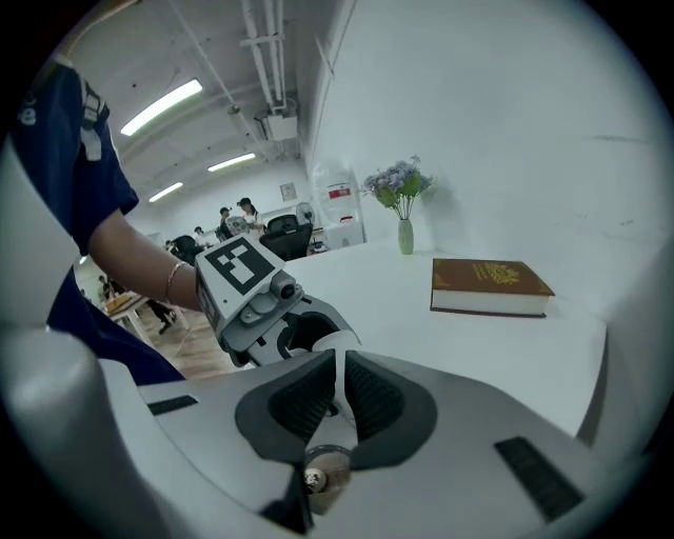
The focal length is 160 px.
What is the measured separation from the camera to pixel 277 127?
2515 millimetres

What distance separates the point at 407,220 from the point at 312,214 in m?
4.733

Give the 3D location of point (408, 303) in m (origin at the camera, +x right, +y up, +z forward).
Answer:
(0.143, -0.067, 0.308)

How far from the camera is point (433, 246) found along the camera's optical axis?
0.573 m

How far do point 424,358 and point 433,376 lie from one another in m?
0.161

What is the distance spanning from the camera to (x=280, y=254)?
158.7cm

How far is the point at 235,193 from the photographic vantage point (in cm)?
455.3

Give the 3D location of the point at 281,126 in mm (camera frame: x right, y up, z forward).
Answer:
(-1170, 2984, 2510)

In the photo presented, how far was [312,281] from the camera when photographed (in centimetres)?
51.2

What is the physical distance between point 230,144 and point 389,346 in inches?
218.22

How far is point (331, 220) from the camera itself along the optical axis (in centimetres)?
136.1

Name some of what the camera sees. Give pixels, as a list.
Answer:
- thin white lid [337, 362]
- small roll [318, 474]

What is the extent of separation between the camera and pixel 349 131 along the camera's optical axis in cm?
98.9

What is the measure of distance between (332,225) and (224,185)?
18.014ft

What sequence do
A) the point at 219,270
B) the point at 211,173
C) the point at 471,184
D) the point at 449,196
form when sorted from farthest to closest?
the point at 211,173 > the point at 449,196 > the point at 471,184 > the point at 219,270

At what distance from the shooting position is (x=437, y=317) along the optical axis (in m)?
0.249

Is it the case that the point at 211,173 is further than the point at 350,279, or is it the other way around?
the point at 211,173

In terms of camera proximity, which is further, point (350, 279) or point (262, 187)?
point (262, 187)
